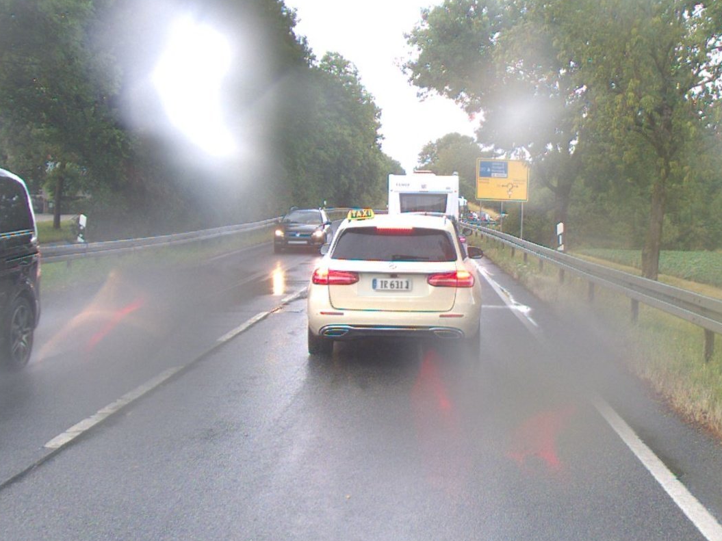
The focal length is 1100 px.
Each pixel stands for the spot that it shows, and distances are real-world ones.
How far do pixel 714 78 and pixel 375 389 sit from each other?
20.3 meters

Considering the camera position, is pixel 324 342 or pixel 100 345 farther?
pixel 100 345

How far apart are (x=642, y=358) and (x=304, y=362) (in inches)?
134

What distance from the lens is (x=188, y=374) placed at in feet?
35.1

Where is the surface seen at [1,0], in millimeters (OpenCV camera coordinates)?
(-8787, -6321, 27546)

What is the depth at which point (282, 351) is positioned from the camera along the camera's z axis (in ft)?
41.3

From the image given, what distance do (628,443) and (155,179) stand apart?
1257 inches

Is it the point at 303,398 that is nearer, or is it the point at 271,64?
the point at 303,398

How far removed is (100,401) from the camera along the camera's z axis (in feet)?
30.3

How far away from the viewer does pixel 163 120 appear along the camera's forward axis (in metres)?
37.3

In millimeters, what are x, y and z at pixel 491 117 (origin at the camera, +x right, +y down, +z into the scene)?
(5167, -5785, 43556)

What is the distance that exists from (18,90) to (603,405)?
102ft

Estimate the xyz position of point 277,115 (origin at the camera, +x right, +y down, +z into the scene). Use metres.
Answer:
(-4.39, -7.81, 58.49)

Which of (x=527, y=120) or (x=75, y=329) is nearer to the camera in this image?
(x=75, y=329)

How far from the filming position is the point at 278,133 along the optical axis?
58931 mm

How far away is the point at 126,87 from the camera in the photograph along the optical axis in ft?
116

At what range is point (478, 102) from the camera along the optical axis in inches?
1702

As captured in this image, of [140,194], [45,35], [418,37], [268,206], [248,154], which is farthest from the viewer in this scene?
[268,206]

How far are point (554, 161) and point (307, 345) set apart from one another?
106 feet

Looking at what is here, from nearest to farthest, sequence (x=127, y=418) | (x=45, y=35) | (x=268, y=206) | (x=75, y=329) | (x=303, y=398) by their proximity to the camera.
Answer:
(x=127, y=418) → (x=303, y=398) → (x=75, y=329) → (x=45, y=35) → (x=268, y=206)

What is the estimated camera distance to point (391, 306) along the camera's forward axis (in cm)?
1082

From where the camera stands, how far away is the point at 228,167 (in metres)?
48.0

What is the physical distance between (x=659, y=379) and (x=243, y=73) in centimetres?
3224
